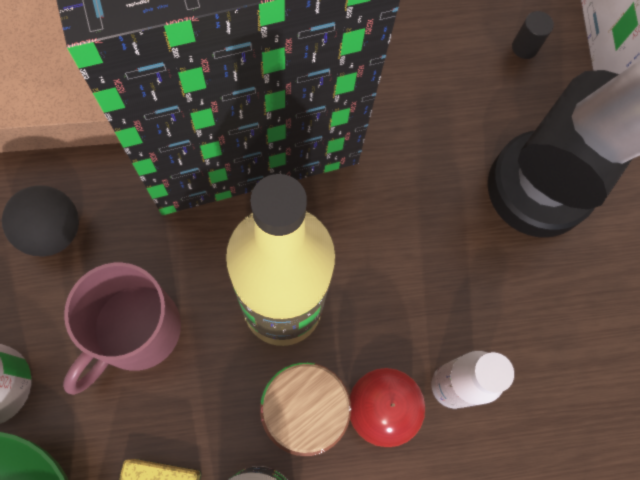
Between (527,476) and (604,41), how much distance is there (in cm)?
45.5

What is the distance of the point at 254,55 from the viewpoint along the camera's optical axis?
1.450 feet

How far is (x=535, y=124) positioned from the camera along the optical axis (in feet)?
2.337

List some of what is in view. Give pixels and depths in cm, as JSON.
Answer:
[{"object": "ball", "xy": [40, 220], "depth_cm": 59.1}]

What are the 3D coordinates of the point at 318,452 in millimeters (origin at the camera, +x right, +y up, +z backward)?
(-1, -167, -520)

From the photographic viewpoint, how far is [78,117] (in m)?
0.634

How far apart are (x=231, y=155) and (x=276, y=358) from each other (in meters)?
0.196

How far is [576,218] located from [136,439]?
465 mm

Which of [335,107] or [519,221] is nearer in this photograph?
[335,107]

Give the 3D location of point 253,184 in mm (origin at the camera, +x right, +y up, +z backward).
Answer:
(-66, 55, -657)

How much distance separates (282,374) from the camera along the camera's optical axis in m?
0.517

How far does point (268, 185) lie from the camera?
357 millimetres

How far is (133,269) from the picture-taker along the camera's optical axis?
56.2 centimetres

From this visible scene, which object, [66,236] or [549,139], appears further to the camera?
[66,236]

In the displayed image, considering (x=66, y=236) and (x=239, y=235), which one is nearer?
(x=239, y=235)

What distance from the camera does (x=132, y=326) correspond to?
0.627 m

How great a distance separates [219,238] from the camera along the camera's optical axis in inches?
25.97

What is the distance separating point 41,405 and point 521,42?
606mm
